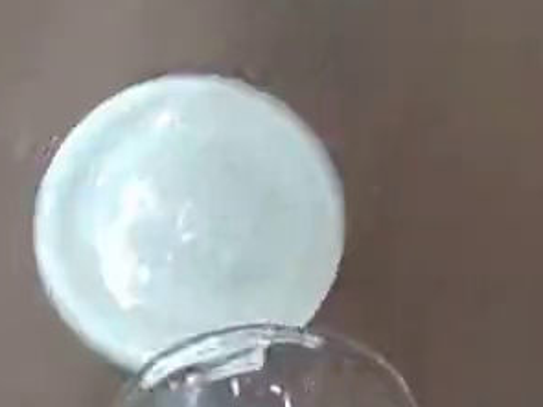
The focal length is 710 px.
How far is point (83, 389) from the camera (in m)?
0.328
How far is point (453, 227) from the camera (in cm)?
34.4
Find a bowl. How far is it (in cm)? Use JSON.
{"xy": [192, 216], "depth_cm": 30.7}
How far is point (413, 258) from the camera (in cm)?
34.3
